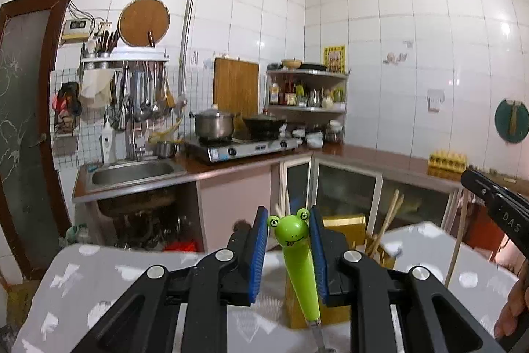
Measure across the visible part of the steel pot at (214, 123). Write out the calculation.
Physical span: about 28.2 cm
Edge pixels: (194, 130), (238, 114)
Apparent span = sqrt((238 - 194)^2 + (130 - 114)^2) = 47 px
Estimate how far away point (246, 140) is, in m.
1.481
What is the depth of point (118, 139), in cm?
112.0
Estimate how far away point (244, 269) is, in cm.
7.5
